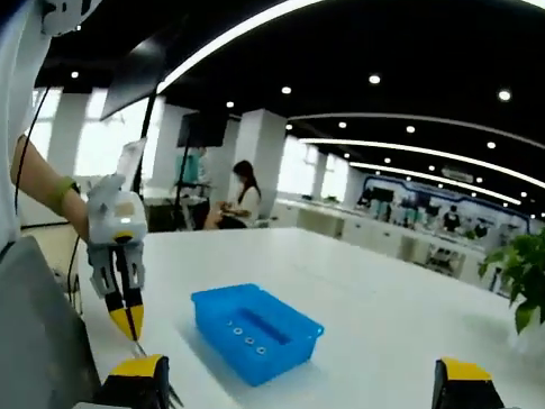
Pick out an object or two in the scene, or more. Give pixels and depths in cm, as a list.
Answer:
- container (256, 334): 32.1 cm

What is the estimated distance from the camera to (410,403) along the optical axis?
17.8 centimetres

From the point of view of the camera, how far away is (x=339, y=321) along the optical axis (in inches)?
15.44

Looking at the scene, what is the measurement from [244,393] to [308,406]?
7.4cm

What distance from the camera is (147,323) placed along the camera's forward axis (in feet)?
0.970

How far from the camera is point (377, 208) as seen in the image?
4976 millimetres

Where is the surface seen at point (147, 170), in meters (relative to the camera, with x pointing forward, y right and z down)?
(3.971, -2.315, -0.718)

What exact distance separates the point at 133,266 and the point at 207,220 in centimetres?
214.6

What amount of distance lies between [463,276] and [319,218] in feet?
7.705

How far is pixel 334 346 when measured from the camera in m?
0.312

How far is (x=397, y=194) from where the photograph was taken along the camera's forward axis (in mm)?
5040

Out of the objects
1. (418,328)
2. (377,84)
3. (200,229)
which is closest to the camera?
(418,328)

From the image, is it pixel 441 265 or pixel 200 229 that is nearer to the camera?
pixel 200 229

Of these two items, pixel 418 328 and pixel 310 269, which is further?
pixel 310 269

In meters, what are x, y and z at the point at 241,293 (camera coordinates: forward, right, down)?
(0.380, -0.056, 0.149)

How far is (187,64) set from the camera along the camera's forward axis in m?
2.563

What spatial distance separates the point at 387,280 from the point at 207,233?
2.308 feet

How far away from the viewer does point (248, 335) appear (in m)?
0.315
